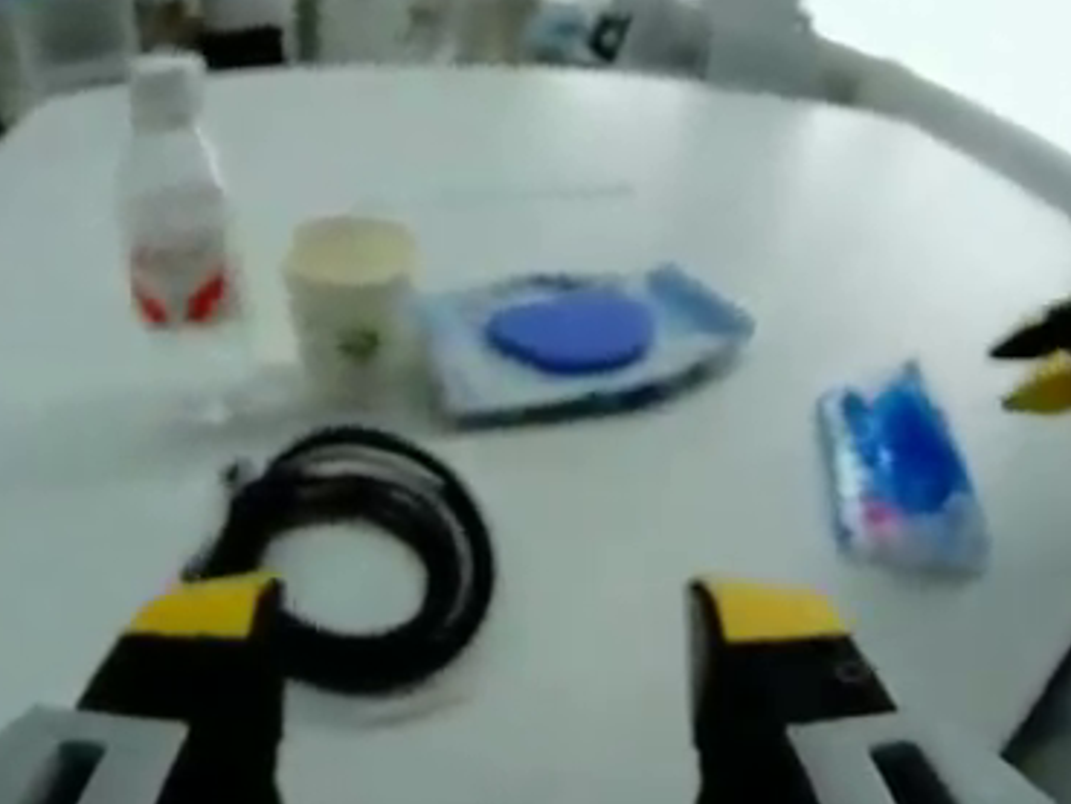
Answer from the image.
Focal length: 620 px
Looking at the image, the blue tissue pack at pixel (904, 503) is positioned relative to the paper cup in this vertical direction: down.
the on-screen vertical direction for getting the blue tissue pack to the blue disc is up
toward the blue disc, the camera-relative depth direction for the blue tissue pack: farther
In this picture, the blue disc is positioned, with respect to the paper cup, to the right.
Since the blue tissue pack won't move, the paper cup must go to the right in the image to meet it.
